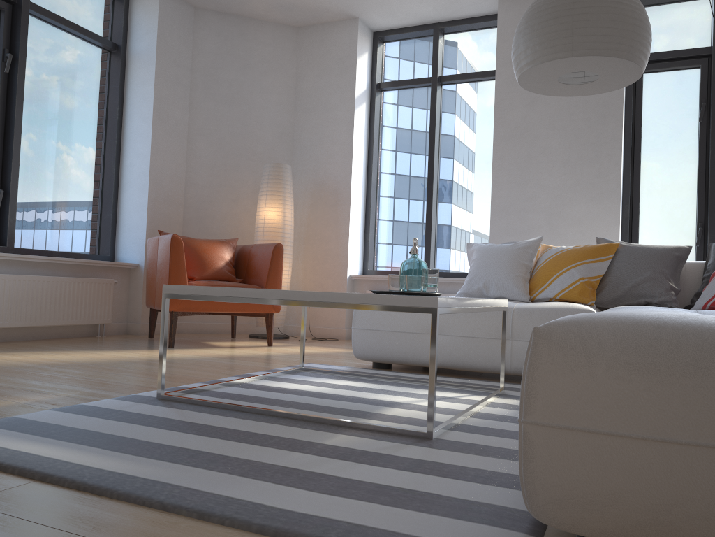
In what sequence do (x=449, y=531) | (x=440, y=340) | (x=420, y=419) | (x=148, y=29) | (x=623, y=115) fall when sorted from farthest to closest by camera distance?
(x=148, y=29), (x=623, y=115), (x=440, y=340), (x=420, y=419), (x=449, y=531)

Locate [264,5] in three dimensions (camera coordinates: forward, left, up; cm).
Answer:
(563, 85, 239)

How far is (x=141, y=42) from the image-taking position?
5.36 metres

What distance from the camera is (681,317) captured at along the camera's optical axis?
1.11 meters

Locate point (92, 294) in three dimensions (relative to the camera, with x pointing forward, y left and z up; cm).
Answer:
(479, 205, -20)

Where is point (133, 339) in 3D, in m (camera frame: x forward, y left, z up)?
(4.81, 1.74, -0.55)

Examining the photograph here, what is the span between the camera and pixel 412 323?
347 cm

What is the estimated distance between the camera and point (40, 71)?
4.80 metres

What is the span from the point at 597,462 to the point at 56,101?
16.7 ft

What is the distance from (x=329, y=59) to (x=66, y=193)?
8.71 ft

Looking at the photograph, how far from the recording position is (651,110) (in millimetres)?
5128

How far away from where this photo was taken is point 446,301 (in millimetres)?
1981

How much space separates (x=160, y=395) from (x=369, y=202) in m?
3.94

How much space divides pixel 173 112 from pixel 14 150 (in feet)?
4.67

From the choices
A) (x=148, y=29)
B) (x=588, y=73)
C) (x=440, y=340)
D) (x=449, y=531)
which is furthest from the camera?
(x=148, y=29)

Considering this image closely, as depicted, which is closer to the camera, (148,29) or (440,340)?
(440,340)

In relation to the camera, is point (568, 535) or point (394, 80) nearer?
point (568, 535)

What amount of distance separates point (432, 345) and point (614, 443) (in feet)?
2.92

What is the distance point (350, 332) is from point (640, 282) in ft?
9.21

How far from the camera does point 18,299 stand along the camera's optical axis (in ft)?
13.9

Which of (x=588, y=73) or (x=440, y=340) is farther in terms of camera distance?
(x=440, y=340)

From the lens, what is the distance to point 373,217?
6.07 metres

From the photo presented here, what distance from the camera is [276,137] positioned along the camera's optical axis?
235 inches
